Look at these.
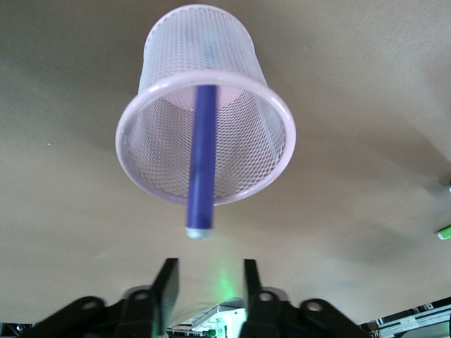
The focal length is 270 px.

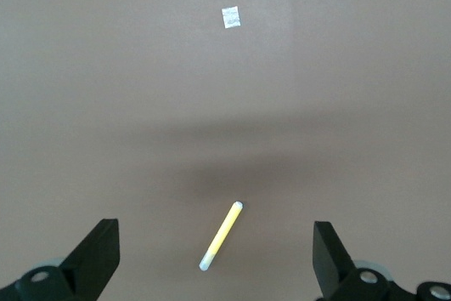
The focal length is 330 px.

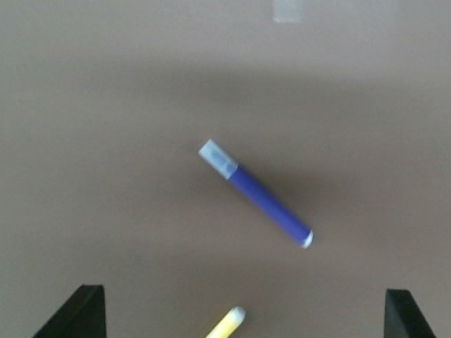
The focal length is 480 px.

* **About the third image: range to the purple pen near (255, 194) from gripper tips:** 0.27 m
